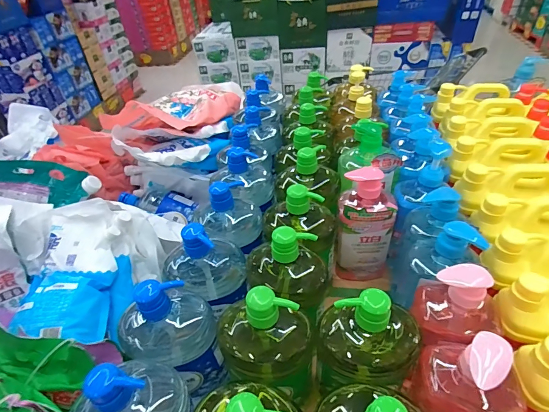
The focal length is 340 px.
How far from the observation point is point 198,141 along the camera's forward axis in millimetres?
818

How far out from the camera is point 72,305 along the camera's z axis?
0.579m

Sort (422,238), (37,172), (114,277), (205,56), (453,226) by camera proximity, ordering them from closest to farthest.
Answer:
(453,226)
(422,238)
(114,277)
(37,172)
(205,56)

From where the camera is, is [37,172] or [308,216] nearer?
[308,216]

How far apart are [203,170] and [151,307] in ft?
1.476

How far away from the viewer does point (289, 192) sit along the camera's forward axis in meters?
0.513

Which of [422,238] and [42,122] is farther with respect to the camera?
[42,122]

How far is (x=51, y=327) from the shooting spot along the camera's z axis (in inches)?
21.82

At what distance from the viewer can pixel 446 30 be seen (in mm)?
2019

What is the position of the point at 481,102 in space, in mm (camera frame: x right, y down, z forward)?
(424, -212, 708)

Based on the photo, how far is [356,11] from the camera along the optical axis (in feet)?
6.169

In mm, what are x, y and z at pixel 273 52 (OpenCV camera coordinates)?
(-6, -935, 2071)

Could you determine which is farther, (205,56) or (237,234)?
(205,56)

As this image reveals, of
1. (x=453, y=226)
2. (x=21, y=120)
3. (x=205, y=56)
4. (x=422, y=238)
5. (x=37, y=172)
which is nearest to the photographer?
(x=453, y=226)

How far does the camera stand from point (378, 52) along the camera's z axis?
78.32 inches

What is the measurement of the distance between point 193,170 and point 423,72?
1701 millimetres

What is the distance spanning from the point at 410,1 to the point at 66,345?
2.107 metres

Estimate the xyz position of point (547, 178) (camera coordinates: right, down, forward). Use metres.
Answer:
(0.416, -0.042, 0.530)

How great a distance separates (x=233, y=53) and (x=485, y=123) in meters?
1.746

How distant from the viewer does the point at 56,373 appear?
46.1 centimetres

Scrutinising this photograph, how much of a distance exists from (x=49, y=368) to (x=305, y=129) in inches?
22.00

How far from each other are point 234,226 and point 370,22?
1.804m

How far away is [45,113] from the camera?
1254 millimetres
